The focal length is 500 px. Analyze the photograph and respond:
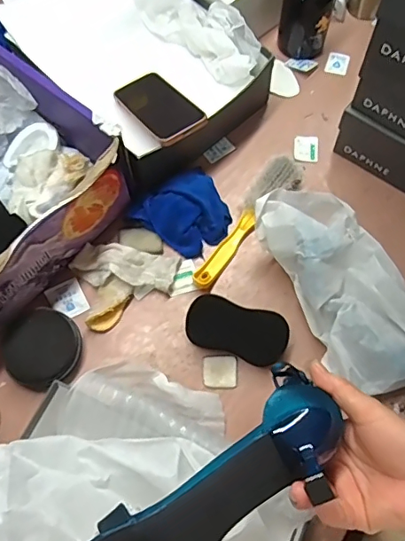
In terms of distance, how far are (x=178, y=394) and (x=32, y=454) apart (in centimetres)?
17.1

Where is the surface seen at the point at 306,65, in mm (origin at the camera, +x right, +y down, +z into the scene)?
(168, -332, 802)

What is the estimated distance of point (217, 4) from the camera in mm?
720

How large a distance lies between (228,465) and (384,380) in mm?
307

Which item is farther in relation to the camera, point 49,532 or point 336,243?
point 336,243

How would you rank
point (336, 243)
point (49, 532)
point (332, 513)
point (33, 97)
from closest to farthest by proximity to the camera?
point (332, 513) < point (49, 532) < point (336, 243) < point (33, 97)

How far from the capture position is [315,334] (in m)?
0.62

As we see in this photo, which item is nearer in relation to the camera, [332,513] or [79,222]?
[332,513]

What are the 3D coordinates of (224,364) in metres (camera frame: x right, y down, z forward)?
(0.028, 0.118, 0.630)

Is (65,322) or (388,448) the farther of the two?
(65,322)

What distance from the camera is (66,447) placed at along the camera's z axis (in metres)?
0.49

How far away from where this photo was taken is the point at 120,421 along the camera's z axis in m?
0.53

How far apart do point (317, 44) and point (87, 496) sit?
2.349 feet

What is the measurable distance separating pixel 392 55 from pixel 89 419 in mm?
513

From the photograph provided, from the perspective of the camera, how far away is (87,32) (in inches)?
28.63

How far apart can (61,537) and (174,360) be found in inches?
9.26

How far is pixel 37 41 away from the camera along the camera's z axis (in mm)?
713

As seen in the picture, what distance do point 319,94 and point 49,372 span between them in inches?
22.61

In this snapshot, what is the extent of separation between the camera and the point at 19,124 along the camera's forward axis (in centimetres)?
70.2

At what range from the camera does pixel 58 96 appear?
62.9cm

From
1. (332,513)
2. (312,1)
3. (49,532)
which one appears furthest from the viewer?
(312,1)

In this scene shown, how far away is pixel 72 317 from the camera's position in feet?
2.14

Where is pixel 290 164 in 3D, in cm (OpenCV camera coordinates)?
(12.5, -15.1, 70.8)
